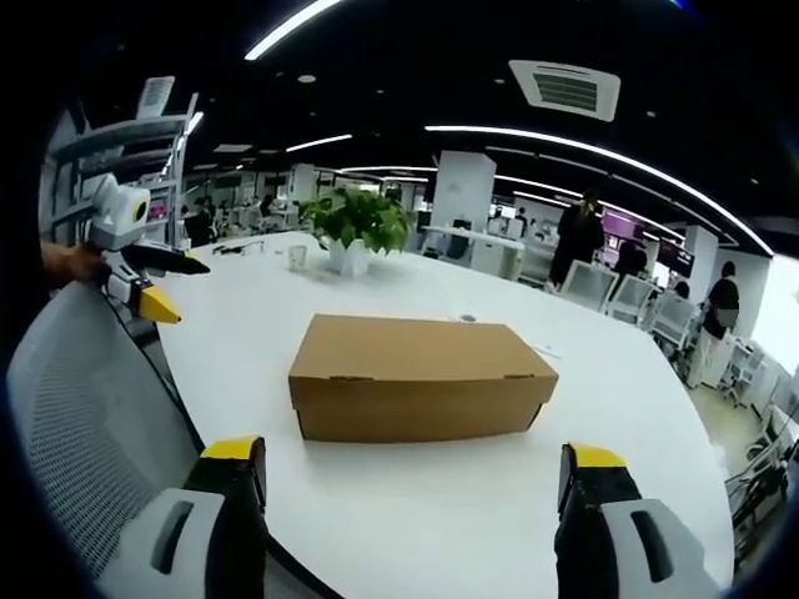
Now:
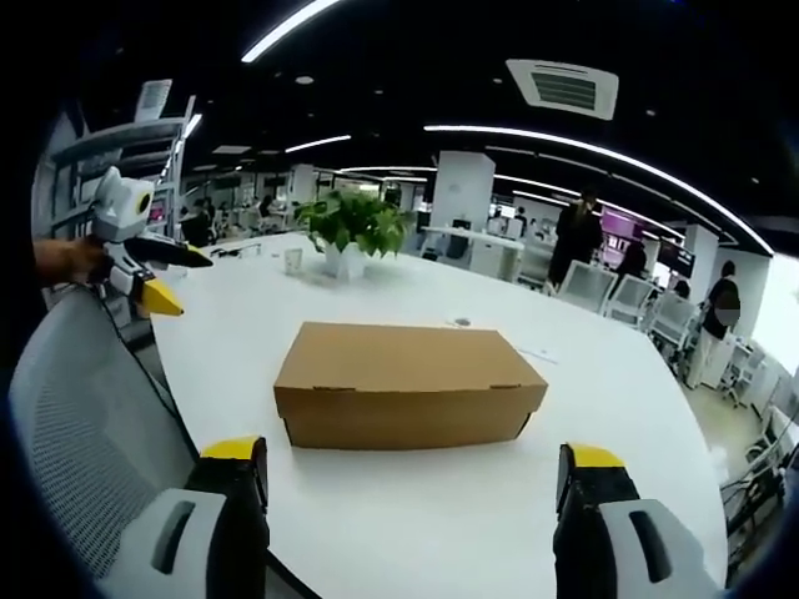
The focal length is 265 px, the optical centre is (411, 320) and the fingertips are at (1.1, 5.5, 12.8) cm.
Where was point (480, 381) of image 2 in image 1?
[493, 371]
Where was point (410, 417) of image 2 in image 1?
[423, 407]
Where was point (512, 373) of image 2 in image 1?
[524, 364]
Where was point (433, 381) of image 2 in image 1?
[447, 370]
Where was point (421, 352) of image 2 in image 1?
[433, 343]
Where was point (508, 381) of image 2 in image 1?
[521, 371]
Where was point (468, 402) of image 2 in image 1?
[481, 392]
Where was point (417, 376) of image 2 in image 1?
[431, 366]
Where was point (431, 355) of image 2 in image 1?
[443, 346]
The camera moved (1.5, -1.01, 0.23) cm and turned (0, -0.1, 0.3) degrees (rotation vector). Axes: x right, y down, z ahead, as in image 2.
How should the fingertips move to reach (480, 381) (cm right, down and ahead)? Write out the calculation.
Match in image 1: (493, 371)
Lens distortion: too large to triangulate
Depth by eye ≈ 27.0 cm
Right of the camera ≈ 7.3 cm
Down from the camera ≈ 6.4 cm
Offset = (right, down, depth) − fingertips = (7.3, 6.4, 27.0) − (1.1, 5.5, 12.8) = (6.2, 0.9, 14.2) cm
Between the fingers? no
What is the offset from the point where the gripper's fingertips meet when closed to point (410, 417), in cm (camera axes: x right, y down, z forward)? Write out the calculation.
Match in image 1: (423, 407)
Lens distortion: too large to triangulate
Depth by eye ≈ 25.8 cm
Right of the camera ≈ -0.1 cm
Down from the camera ≈ 9.9 cm
Offset = (right, down, depth) − fingertips = (-0.1, 9.9, 25.8) − (1.1, 5.5, 12.8) = (-1.2, 4.4, 13.0) cm
Between the fingers? no
